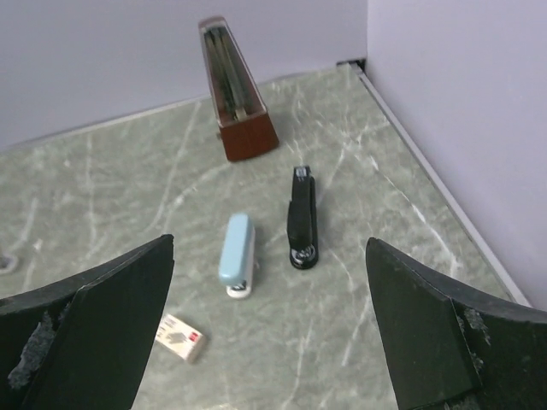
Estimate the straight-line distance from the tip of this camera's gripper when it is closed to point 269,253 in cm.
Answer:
29.8

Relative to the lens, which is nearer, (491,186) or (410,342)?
(410,342)

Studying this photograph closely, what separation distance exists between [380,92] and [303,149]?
0.251 metres

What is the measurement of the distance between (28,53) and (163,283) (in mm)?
713

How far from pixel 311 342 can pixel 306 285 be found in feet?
0.221

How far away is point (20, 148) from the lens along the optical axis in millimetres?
728

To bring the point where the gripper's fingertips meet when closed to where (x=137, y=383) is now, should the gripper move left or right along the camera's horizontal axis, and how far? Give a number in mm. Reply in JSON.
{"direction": "left", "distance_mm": 43}

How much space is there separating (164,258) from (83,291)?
0.176 ft

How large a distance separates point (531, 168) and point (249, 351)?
0.347 meters

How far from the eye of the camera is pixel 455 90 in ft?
1.390

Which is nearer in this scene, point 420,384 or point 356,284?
point 420,384

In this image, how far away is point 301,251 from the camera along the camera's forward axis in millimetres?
406

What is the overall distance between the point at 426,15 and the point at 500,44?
0.507 feet

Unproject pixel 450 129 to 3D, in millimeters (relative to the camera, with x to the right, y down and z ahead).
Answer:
(234, -101, 457)

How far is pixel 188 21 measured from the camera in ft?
2.042

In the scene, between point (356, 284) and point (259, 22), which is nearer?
point (356, 284)

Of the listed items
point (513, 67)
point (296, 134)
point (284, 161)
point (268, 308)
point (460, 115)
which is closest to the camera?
point (513, 67)

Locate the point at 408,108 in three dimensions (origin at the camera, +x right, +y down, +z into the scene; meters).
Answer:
(0.220, -0.162, 0.571)

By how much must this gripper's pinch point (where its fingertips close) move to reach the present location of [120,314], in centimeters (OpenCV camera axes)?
(-4.3, 1.5, -4.8)

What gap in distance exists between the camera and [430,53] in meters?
0.462

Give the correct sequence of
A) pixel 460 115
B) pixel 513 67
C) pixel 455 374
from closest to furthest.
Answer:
pixel 455 374, pixel 513 67, pixel 460 115

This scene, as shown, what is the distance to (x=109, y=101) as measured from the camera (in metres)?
0.719

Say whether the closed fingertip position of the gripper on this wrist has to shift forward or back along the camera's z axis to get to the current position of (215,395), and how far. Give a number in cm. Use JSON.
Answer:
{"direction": "forward", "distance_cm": 19.7}

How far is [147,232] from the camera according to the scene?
0.503 m

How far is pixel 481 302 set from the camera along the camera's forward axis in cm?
7.7

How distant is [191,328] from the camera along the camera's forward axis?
1.242ft

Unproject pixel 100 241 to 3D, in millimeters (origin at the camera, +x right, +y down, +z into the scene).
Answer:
(-273, 58, 509)
